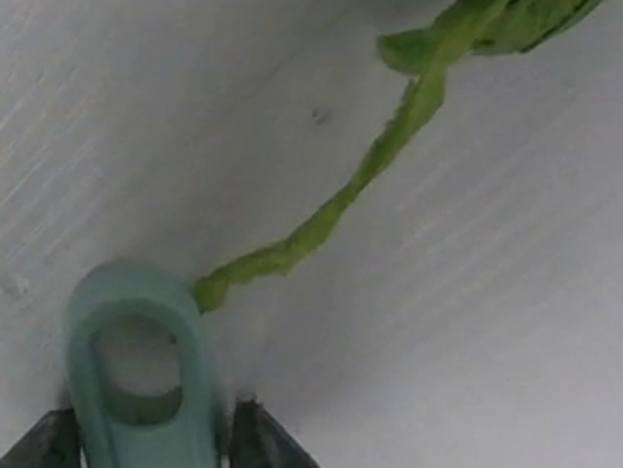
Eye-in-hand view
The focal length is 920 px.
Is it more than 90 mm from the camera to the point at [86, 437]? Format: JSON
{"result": true}
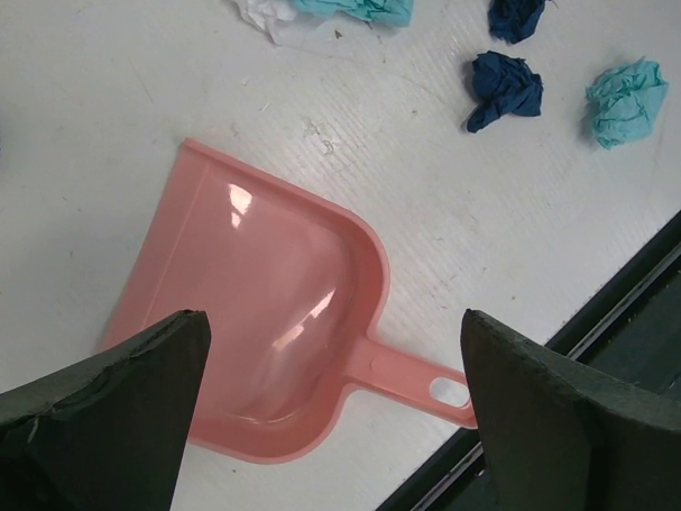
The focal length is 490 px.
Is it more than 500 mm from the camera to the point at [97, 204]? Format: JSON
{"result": false}
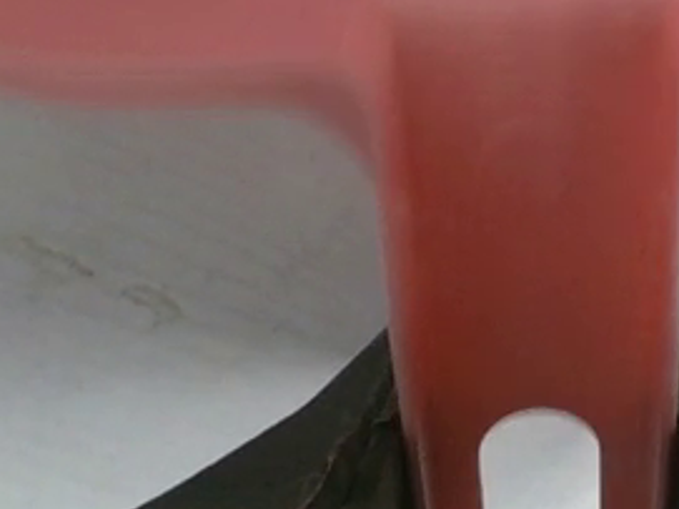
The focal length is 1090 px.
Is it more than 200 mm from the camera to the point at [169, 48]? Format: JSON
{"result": false}
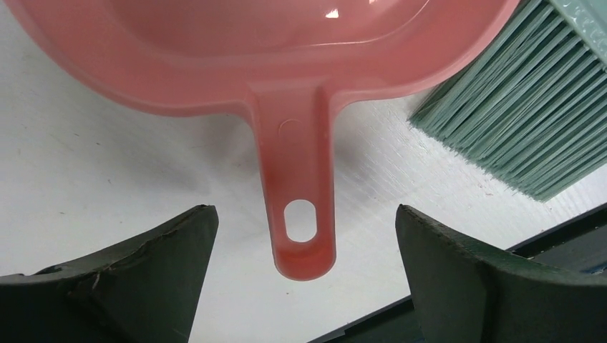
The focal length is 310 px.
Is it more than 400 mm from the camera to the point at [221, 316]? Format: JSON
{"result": false}
